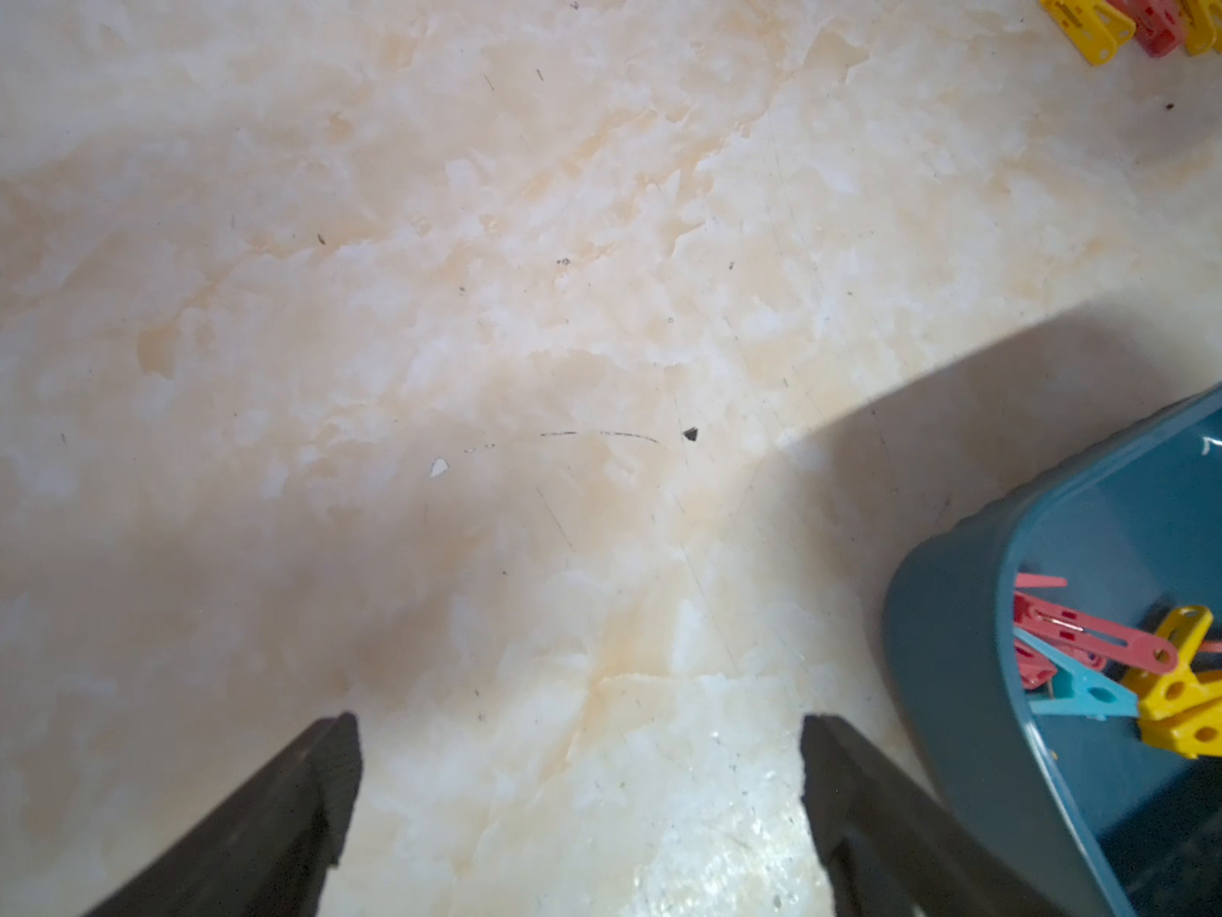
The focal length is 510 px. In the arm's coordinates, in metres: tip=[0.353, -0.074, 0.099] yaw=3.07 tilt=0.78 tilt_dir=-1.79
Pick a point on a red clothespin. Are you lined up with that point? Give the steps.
Red clothespin: at (1053, 622)
Where the gripper would land if lowered straight down: (535, 687)
Offset right in the picture ≈ 0.198 m
Offset up in the picture ≈ 0.018 m
Picture right, in the arm's axes = (cos(yaw), sin(yaw)) = (cos(3.07), sin(3.07)) = (-0.997, 0.072)
Picture up, in the arm's axes = (-sin(yaw), cos(yaw)) = (-0.072, -0.997)
Move = offset right * picture right + offset up * picture up = 0.198 * (-0.997, 0.072) + 0.018 * (-0.072, -0.997) = (-0.199, -0.004) m
New position = tip + move = (0.353, -0.074) + (-0.199, -0.004) = (0.154, -0.078) m
Length of the move = sqrt((-0.199)^2 + (-0.004)^2) = 0.199 m
Lined up (within 0.02 m)? 0.199 >= 0.02, so no
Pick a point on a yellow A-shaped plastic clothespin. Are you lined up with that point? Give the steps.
Yellow A-shaped plastic clothespin: at (1171, 692)
Where the gripper would land if lowered straight down: (535, 687)
Offset right in the picture ≈ 0.246 m
Offset up in the picture ≈ -0.007 m
Picture right, in the arm's axes = (cos(yaw), sin(yaw)) = (cos(3.07), sin(3.07)) = (-0.997, 0.072)
Picture up, in the arm's axes = (-sin(yaw), cos(yaw)) = (-0.072, -0.997)
Move = offset right * picture right + offset up * picture up = 0.246 * (-0.997, 0.072) + (-0.007) * (-0.072, -0.997) = (-0.245, 0.025) m
New position = tip + move = (0.353, -0.074) + (-0.245, 0.025) = (0.108, -0.049) m
Length of the move = sqrt((-0.245)^2 + 0.025^2) = 0.246 m
Lined up (within 0.02 m)? 0.246 >= 0.02, so no
